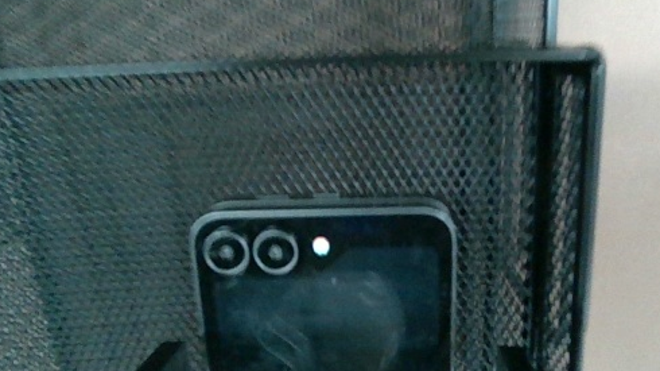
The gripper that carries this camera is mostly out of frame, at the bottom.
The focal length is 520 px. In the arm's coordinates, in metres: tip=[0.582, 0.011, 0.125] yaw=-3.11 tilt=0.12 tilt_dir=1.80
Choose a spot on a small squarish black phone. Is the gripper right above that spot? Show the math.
Small squarish black phone: pixel (325, 335)
Where the gripper would land: (347, 358)
Error right in the image ~ -0.005 m
Error up in the image ~ 0.017 m
Image right, in the arm's axes = (cos(yaw), sin(yaw)) = (cos(-3.11), sin(-3.11)) = (-1.000, -0.032)
Image up, in the arm's axes = (-sin(yaw), cos(yaw)) = (0.032, -1.000)
Move = error right * image right + error up * image up = -0.005 * (-1.000, -0.032) + 0.017 * (0.032, -1.000) = (0.006, -0.017) m
Target = tip + move = (0.582, 0.011) + (0.006, -0.017) = (0.588, -0.006) m
Distance to move = sqrt(0.006**2 + (-0.017)**2) = 0.018 m
Lined up (within 0.02 m)? 0.018 < 0.02, so yes
